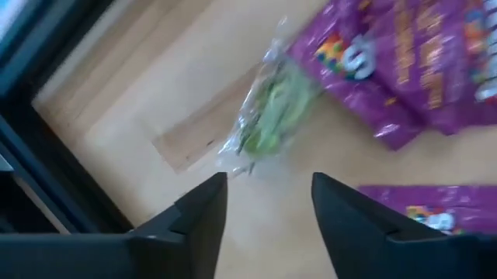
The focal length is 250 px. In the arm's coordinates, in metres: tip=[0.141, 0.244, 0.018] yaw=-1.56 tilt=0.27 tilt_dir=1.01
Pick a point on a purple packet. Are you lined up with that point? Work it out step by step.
Purple packet: pixel (337, 26)
Spot straight below the gripper: (280, 168)
Error right in the image ≈ 0.024 m
Error up in the image ≈ 0.066 m
Image right, in the arm's axes = (cos(yaw), sin(yaw)) = (cos(-1.56), sin(-1.56)) = (0.011, -1.000)
Image up, in the arm's axes = (-sin(yaw), cos(yaw)) = (1.000, 0.011)
Move = error right × image right + error up × image up = 0.024 × (0.011, -1.000) + 0.066 × (1.000, 0.011) = (0.066, -0.023) m
Target = tip + move = (0.141, 0.244) + (0.066, -0.023) = (0.207, 0.221) m
Length of the move = √(0.066² + (-0.023)²) = 0.070 m
Lined up (within 0.02 m)? 0.070 ≥ 0.02, so no
